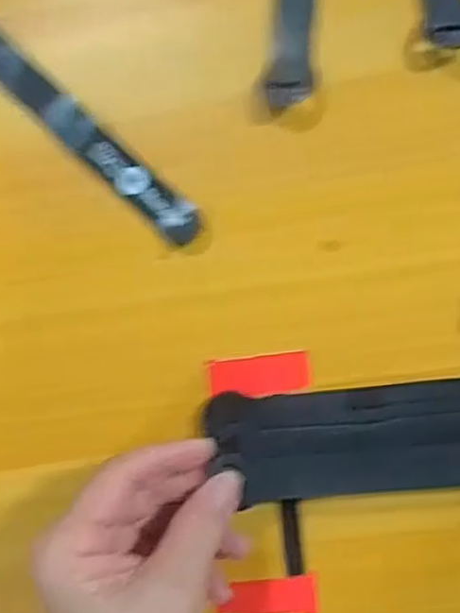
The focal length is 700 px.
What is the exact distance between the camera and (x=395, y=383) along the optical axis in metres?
0.321

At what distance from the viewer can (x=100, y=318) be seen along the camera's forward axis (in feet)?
1.098

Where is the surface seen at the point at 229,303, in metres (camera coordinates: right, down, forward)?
(0.000, -0.001, 0.333)

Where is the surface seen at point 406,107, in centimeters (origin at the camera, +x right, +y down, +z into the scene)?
(8.1, -9.1, 32.7)

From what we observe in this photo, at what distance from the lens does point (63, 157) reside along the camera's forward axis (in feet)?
1.114

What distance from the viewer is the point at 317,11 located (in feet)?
1.095

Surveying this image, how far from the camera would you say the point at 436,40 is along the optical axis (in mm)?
326

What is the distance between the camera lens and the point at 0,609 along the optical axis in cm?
33.2

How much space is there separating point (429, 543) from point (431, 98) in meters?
0.207

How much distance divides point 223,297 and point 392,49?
138 millimetres

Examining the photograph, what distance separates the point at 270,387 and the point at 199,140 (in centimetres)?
12.2

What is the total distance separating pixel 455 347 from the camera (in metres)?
0.316

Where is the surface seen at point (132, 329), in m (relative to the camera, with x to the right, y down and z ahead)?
(-0.046, 0.011, 0.335)

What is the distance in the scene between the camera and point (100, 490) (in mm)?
275

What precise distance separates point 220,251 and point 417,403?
116 millimetres

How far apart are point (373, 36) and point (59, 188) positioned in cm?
16.2

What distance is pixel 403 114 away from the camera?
32.7cm

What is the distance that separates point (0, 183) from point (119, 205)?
0.056 meters
